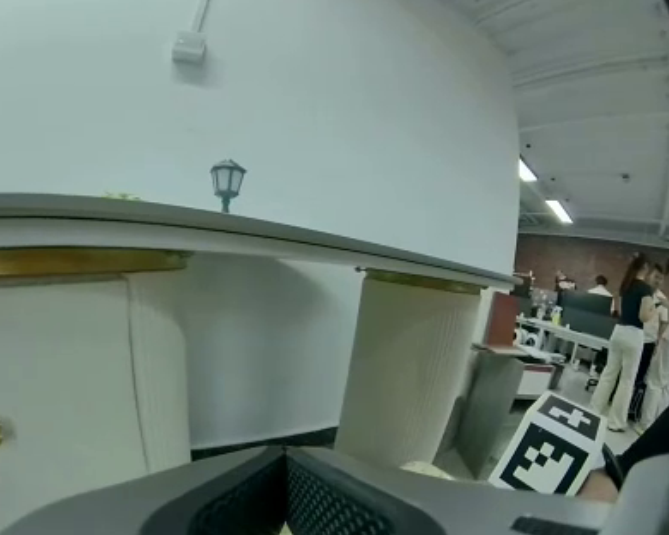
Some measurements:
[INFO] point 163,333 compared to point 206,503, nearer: point 206,503
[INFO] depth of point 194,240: 166 mm
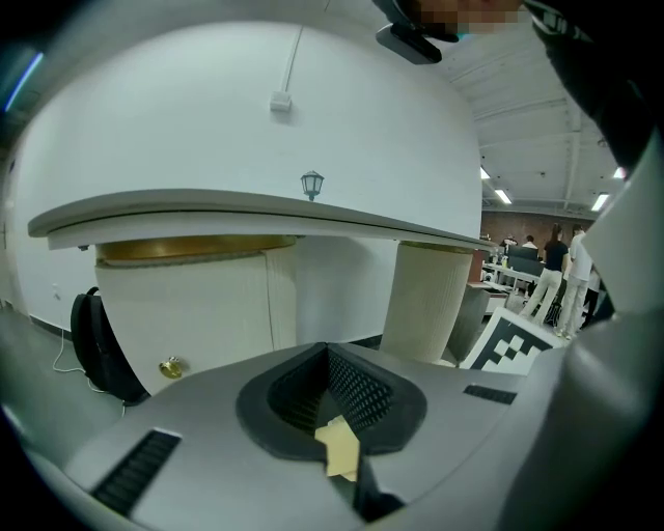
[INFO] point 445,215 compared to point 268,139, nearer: point 268,139
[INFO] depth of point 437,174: 874 mm
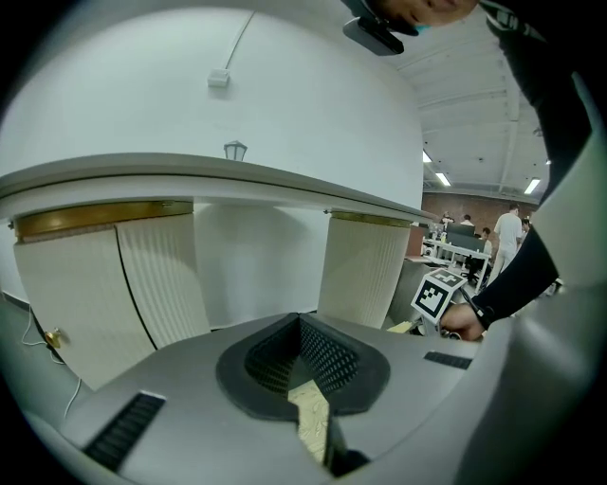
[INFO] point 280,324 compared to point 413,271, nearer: point 280,324
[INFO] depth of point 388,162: 912 mm
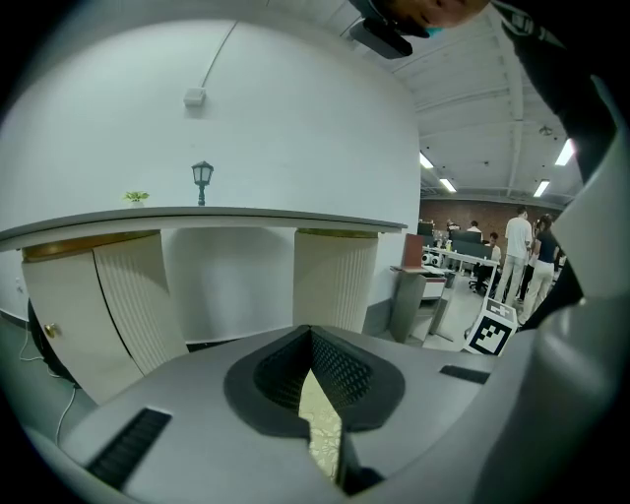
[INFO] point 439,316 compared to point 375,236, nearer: point 375,236
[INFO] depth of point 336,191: 832 mm
